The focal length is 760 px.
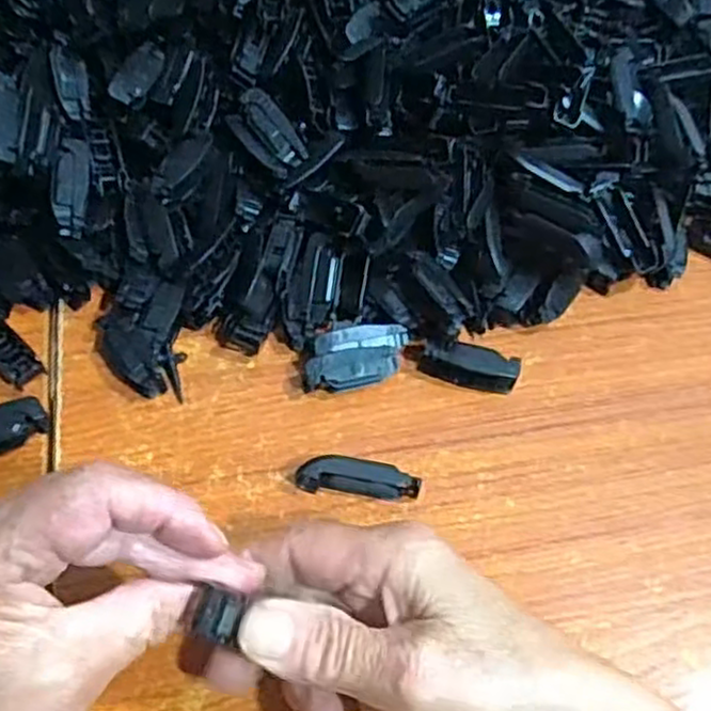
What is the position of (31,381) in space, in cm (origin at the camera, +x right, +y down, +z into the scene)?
(-15.9, 1.3, 37.1)

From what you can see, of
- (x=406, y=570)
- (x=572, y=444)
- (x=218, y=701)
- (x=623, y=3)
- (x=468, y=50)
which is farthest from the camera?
(x=623, y=3)

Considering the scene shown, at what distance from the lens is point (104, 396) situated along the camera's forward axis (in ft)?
1.221

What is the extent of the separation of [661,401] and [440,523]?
0.138 m

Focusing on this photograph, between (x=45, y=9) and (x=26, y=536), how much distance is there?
315 millimetres

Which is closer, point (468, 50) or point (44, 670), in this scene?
point (44, 670)

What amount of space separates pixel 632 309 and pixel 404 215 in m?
0.140

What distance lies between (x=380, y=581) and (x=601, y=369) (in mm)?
197

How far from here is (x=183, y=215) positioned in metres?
0.400

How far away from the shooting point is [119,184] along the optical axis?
0.399 m

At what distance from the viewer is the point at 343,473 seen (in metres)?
0.340

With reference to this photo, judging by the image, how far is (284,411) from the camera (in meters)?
0.373

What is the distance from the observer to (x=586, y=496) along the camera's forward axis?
357 millimetres

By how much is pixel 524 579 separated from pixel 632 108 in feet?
0.877

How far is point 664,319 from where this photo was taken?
0.421 m

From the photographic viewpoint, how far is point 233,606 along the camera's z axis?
246 millimetres

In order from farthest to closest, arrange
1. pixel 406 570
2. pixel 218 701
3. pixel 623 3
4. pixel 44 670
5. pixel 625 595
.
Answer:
pixel 623 3 → pixel 625 595 → pixel 218 701 → pixel 406 570 → pixel 44 670

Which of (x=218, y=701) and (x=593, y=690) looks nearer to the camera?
(x=593, y=690)

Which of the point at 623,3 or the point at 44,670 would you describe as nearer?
the point at 44,670

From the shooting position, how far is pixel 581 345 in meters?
0.406

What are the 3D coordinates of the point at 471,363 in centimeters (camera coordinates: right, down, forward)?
(5.7, 0.4, 37.6)

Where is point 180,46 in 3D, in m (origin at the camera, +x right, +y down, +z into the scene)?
(-0.100, -0.177, 0.433)

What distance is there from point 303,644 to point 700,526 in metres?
0.209
